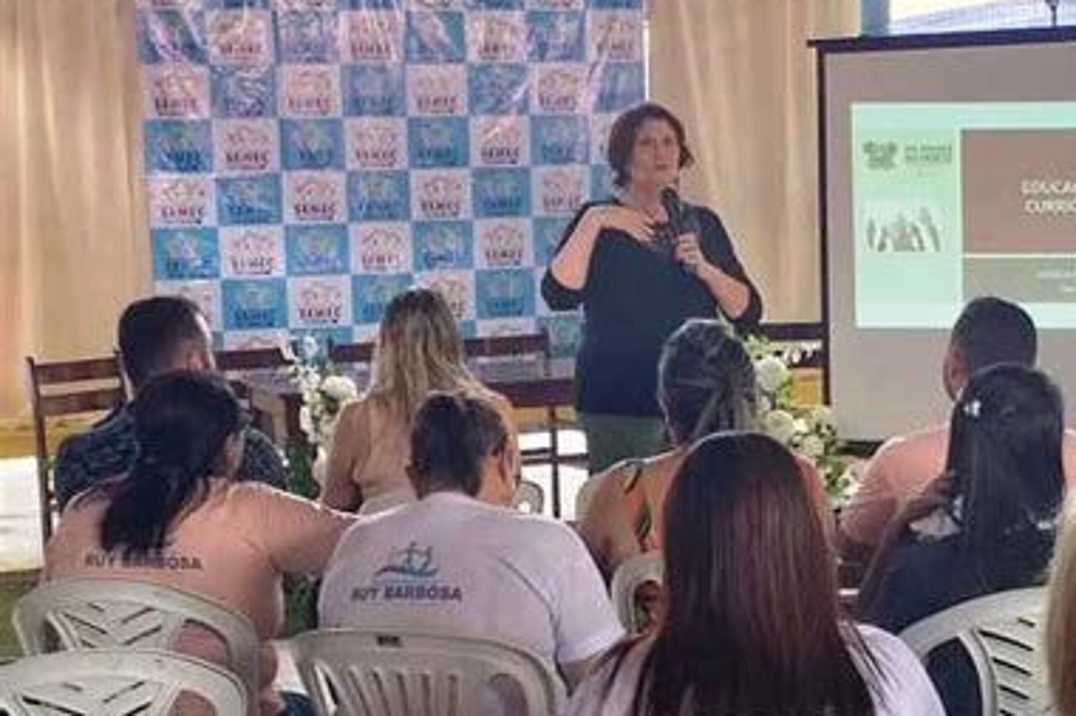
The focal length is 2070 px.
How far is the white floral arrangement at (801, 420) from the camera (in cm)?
437.5
